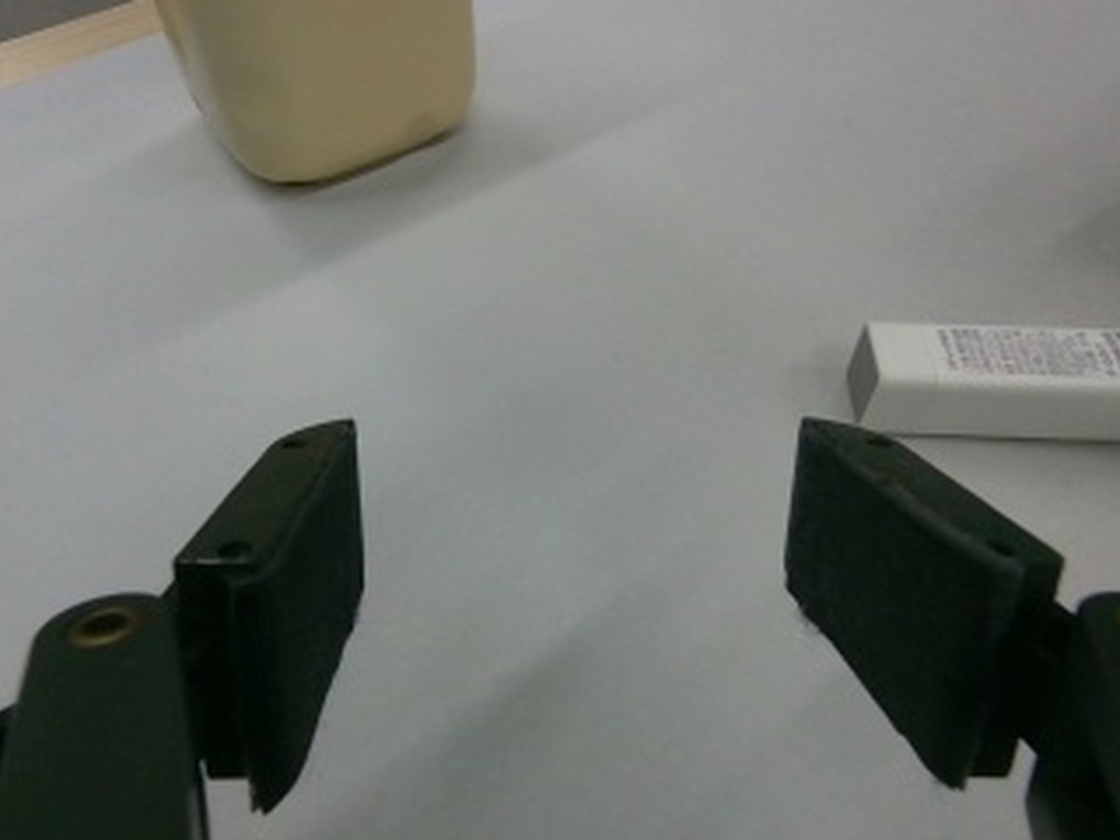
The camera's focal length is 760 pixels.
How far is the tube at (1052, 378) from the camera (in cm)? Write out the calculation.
Actual span ≈ 2.5 cm
Edges: (1050, 439), (1054, 327)
Span in pixels = √((1054 - 1050)² + (439 - 327)²) = 112 px
Depth = focal length · actual span / span in pixels = 760 · 2.5 / 112 = 17.0 cm
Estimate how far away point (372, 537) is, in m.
0.166
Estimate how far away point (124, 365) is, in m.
0.201
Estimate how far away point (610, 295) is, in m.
0.213
